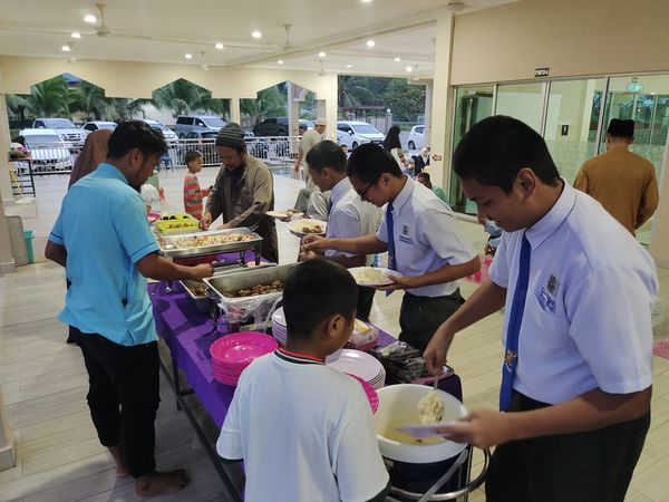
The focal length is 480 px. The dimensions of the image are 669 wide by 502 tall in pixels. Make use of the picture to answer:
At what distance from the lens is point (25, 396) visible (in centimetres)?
285

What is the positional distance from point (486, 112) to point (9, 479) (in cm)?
693

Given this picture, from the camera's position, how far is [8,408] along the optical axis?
8.95ft

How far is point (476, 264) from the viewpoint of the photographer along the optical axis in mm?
1817

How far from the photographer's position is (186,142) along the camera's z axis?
14430 millimetres

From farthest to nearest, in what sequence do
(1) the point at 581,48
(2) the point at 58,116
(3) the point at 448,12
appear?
(2) the point at 58,116
(3) the point at 448,12
(1) the point at 581,48

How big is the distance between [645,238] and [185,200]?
5728 millimetres

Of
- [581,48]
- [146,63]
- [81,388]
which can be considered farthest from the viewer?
[146,63]

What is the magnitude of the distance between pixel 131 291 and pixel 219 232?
1238 millimetres

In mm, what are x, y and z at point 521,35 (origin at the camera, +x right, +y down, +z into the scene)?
(2392, -2764, 6098)

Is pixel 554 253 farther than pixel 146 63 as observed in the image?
No

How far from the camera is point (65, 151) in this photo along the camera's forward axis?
42.9 ft

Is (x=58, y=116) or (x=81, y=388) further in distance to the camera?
(x=58, y=116)

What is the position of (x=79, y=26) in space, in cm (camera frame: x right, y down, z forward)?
(-425, -375, 795)

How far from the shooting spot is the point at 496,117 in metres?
0.98

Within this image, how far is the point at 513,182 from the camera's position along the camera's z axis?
940 millimetres

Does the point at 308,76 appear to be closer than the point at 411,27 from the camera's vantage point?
No

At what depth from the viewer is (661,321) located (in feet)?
12.6

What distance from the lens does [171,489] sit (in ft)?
6.79

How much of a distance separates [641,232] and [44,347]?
685 cm

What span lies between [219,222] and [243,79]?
906 cm

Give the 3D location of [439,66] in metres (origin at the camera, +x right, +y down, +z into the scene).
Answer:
(1.56, -2.74, 7.06)

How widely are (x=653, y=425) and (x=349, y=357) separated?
2.09 m
